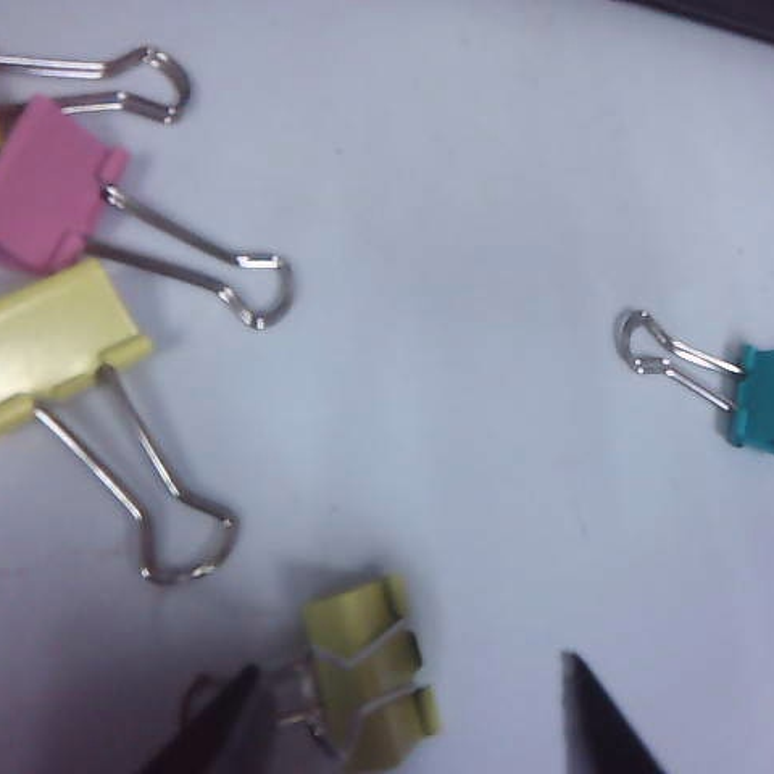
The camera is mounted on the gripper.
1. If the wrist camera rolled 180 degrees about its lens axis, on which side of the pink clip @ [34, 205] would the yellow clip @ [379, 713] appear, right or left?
Left.
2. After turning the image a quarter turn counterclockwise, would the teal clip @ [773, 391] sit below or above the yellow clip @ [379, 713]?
Above.
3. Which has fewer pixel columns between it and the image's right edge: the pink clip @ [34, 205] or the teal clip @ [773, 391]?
The teal clip.
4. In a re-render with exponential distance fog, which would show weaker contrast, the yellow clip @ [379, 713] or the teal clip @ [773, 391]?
The teal clip.
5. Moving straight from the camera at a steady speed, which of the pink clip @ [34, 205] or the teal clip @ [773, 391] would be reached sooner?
The pink clip.
